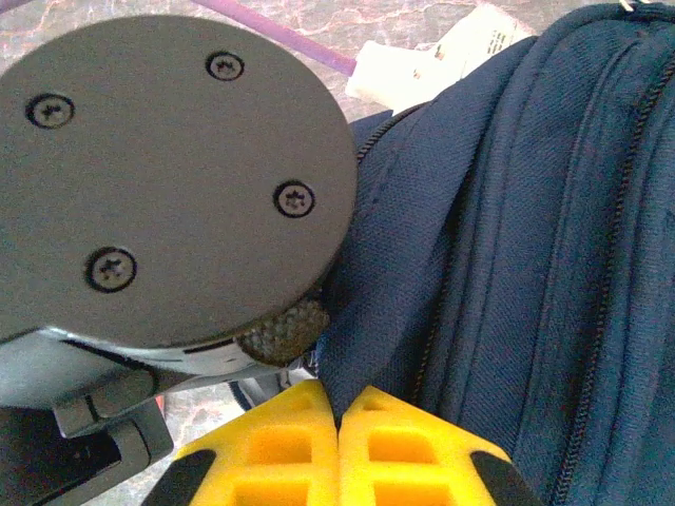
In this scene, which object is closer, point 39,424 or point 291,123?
point 291,123

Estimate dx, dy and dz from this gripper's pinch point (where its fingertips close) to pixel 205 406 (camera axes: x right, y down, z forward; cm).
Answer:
(-13.3, 11.7, 30.6)

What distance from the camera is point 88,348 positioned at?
2.58 inches

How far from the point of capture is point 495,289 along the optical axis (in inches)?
3.60

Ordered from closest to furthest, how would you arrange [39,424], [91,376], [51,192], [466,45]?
[51,192], [91,376], [39,424], [466,45]

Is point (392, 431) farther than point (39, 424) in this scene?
No

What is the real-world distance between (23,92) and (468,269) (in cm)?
8.6

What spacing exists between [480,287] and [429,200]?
0.87 inches

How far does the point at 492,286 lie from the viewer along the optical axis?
91mm

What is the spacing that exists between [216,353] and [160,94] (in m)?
0.041

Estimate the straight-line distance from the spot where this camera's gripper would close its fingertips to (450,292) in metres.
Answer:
0.035

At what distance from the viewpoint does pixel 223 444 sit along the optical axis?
6.5 cm

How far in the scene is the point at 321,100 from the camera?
0.068 metres

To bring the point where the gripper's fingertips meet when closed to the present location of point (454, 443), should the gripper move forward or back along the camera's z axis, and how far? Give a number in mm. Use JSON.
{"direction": "back", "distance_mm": 28}

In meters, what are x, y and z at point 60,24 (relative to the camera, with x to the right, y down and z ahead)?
(-0.349, -0.279, 0.507)

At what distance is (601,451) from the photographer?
0.088m

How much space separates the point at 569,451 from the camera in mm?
91

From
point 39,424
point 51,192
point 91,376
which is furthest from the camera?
point 39,424

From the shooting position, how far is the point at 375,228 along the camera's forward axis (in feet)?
0.290

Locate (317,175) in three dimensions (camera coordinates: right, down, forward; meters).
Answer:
(-0.004, -0.011, 0.064)

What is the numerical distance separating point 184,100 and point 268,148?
0.015m

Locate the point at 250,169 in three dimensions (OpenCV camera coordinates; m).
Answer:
(-0.014, -0.012, 0.062)

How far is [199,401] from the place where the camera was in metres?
0.401

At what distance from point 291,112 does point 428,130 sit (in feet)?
0.134

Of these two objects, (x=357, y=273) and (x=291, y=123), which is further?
(x=357, y=273)

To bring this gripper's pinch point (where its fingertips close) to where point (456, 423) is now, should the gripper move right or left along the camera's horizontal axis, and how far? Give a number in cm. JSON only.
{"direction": "right", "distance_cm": 2.4}

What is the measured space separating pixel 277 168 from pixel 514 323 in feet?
0.208
